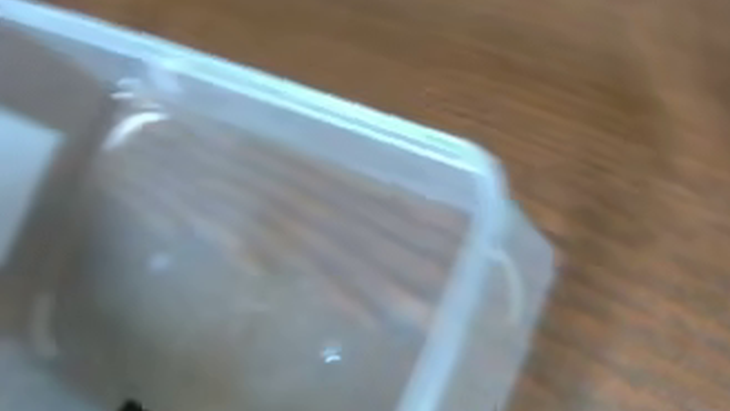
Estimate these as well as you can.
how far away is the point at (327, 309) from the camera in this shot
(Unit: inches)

approximately 13.2 inches

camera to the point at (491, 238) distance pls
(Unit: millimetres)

approximately 193 millimetres

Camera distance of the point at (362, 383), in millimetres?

approximately 315 millimetres

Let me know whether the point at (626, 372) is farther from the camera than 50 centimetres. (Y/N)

N

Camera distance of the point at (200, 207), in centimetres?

approximately 39.2 centimetres

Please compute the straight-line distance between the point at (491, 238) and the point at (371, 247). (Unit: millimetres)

approximately 140 millimetres

